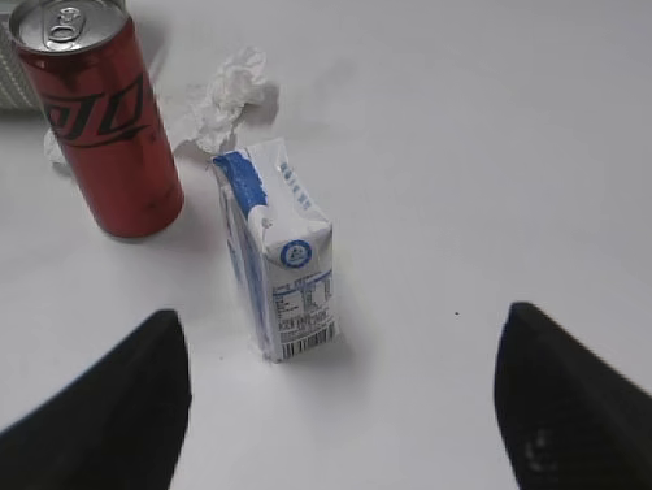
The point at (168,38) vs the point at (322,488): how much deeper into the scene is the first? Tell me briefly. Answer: By about 0.220 metres.
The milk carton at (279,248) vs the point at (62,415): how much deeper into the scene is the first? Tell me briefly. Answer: By about 0.189 metres.
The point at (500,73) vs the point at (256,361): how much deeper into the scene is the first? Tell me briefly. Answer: By about 0.148 metres.
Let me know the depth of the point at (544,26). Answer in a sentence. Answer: I'd estimate 0.536 metres.
